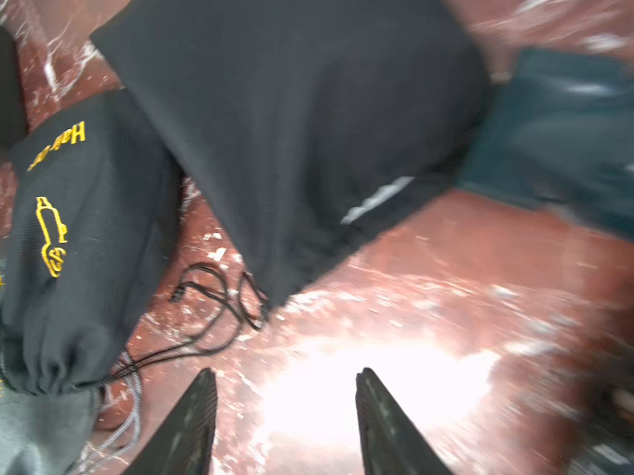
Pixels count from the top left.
For my lab report, what is the width of the black drawstring bag at (96, 219)? A rough figure will do. Reply in plain English.
It measures about 5 inches.
How far into the scene is the black drawstring bag at (96, 219), counting from the camera? A rough figure will do. Reply in plain English.
7 inches, roughly.
